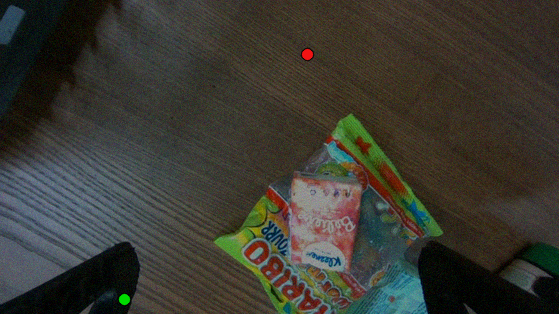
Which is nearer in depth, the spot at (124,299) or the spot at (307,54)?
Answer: spot at (124,299)
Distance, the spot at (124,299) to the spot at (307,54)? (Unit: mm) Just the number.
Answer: 222
